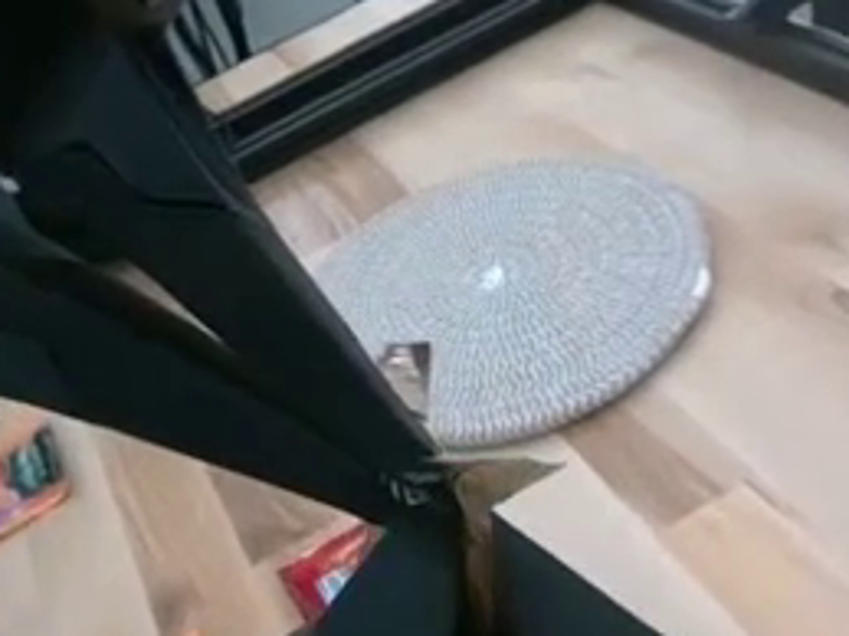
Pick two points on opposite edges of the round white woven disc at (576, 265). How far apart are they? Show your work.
Physical size ≈ 13.5 cm
Edges: (429, 339), (693, 207)
Apparent size = √((693 - 429)² + (339 - 207)²) = 295 px
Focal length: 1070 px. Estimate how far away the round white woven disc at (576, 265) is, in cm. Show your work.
Distance = focal length × physical size / apparent size = 1070 × 13.5 / 295 = 49.0 cm
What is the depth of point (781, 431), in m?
0.389
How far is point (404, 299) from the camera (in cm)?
50.8
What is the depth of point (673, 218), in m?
0.485
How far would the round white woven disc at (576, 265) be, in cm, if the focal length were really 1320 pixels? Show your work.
Distance = focal length × physical size / apparent size = 1320 × 13.5 / 295 = 60.4 cm
